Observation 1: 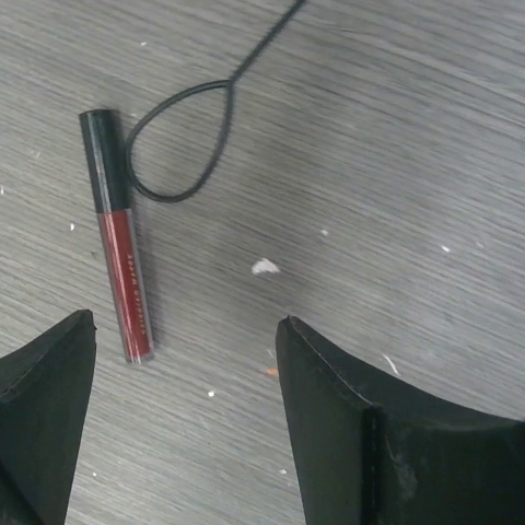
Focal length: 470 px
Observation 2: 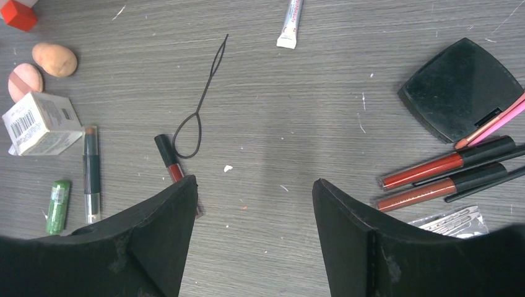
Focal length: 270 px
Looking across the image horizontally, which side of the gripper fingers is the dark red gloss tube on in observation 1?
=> left
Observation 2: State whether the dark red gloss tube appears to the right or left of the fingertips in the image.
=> right
